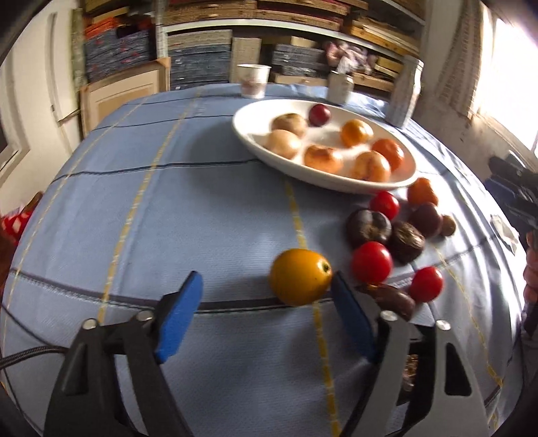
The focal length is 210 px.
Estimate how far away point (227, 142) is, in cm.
26.7
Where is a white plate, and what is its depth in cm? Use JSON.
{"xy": [251, 122], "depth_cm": 26.4}
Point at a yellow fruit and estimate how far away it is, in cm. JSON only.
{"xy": [301, 275], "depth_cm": 10.4}
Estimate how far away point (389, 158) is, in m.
0.211
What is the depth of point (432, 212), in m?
0.156
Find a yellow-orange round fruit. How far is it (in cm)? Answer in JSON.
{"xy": [355, 132], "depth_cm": 25.0}
